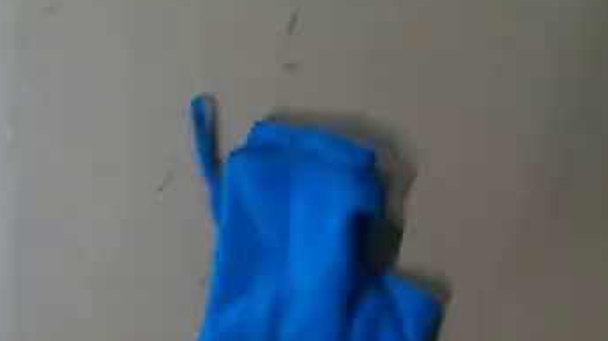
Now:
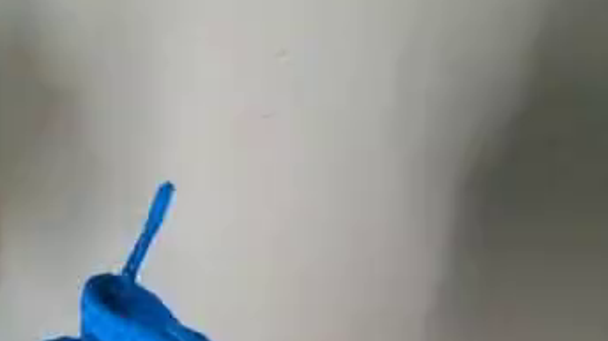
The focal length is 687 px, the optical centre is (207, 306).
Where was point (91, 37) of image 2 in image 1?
out of view
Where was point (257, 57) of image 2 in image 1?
out of view
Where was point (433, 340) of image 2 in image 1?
out of view
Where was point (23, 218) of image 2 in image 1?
out of view
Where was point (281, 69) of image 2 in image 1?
out of view
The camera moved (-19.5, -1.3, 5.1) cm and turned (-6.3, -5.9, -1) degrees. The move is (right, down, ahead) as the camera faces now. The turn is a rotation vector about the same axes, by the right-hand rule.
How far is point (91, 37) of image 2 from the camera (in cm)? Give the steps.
Match in image 1: out of view, so can't triangulate
Depth by eye ~ 32.8 cm
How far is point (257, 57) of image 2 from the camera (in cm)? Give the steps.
Match in image 1: out of view, so can't triangulate
Depth by eye ~ 32.1 cm
